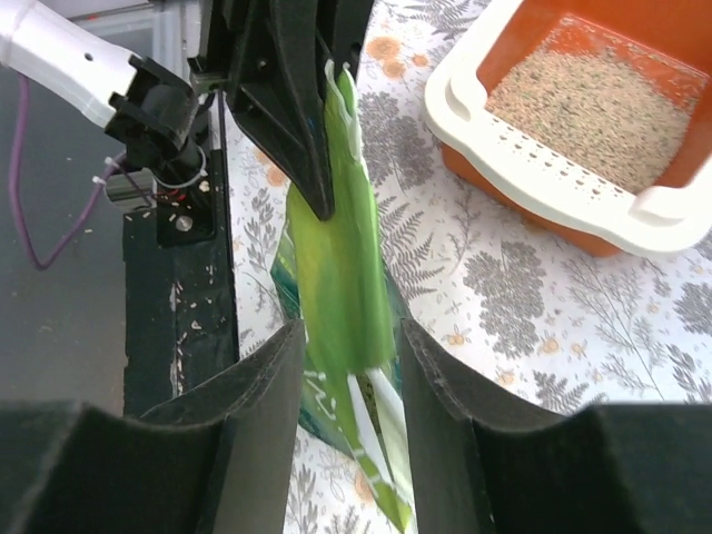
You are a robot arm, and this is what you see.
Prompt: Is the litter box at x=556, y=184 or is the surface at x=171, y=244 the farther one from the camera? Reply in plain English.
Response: My answer is the surface at x=171, y=244.

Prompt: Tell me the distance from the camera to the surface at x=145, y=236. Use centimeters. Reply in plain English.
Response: 51.8 centimeters, roughly.

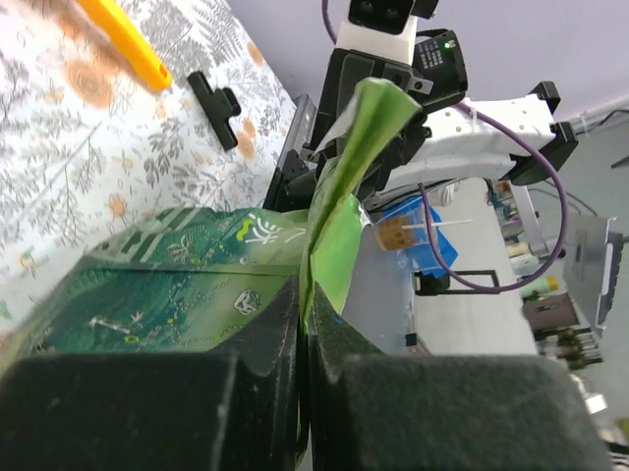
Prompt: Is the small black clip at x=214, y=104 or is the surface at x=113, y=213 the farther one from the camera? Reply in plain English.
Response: My answer is the small black clip at x=214, y=104.

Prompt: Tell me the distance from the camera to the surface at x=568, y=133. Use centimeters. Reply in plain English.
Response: 45.9 centimeters, roughly.

